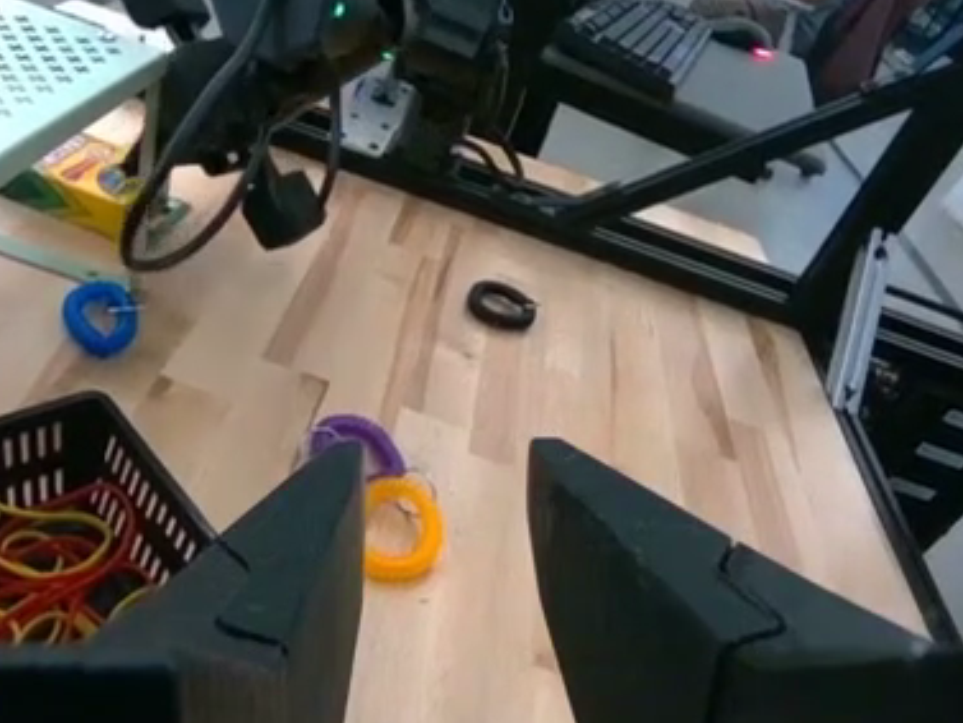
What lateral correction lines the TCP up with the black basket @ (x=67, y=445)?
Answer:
143 mm to the left
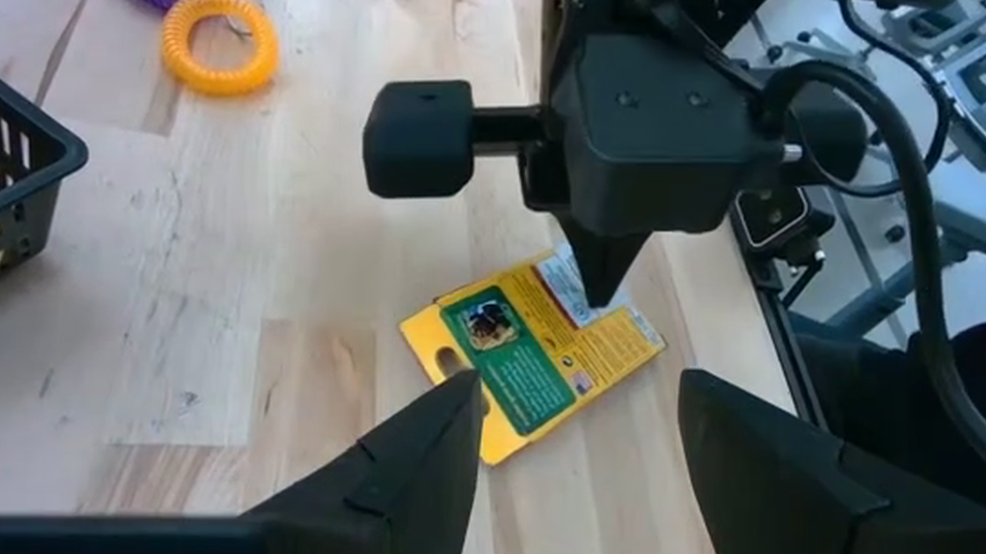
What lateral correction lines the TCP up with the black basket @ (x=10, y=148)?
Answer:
169 mm to the left
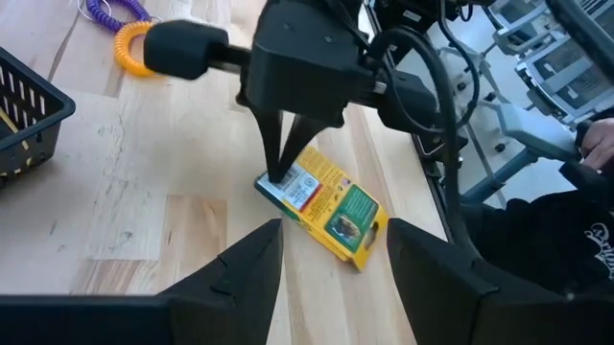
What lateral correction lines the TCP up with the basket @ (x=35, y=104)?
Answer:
170 mm to the left
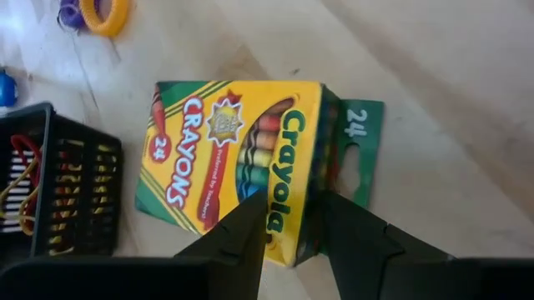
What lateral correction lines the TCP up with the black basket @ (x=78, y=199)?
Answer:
125 mm to the left
